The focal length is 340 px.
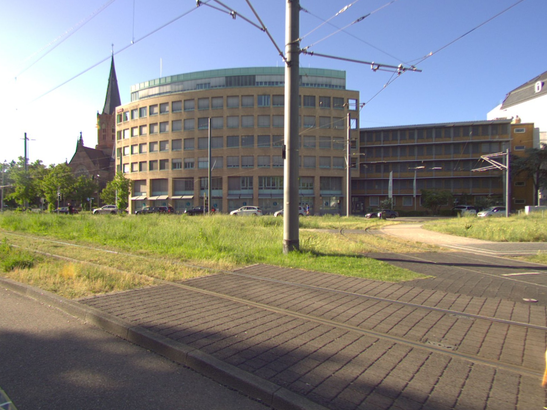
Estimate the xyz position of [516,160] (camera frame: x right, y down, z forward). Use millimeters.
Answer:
(38148, -6847, 57137)

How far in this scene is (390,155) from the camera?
68.0 metres

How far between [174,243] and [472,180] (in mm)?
66395

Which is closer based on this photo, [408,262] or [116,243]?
[408,262]

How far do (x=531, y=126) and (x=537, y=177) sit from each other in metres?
10.5

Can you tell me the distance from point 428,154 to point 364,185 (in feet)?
41.7

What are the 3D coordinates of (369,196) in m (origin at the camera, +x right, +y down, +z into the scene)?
(18.63, -1.61, 68.87)

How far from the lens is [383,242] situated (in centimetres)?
1361

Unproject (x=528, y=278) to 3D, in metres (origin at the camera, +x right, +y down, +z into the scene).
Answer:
(4.97, 1.39, 7.10)

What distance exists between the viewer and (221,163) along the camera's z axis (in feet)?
200

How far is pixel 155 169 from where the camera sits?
64.8m

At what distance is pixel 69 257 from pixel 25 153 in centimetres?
4560

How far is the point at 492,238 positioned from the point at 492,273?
25.5 feet

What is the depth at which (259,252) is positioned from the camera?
972 centimetres

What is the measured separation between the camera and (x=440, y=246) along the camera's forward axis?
482 inches

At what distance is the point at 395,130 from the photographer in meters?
67.6

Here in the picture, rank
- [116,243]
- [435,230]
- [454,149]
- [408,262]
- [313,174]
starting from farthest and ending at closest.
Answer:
[454,149]
[313,174]
[435,230]
[116,243]
[408,262]

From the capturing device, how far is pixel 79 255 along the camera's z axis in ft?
30.6

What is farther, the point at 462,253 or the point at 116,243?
the point at 116,243

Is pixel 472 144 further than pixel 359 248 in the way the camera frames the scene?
Yes

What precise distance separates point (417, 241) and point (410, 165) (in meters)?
57.8

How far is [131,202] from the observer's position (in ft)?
223

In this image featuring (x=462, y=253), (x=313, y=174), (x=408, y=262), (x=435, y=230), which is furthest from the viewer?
(x=313, y=174)
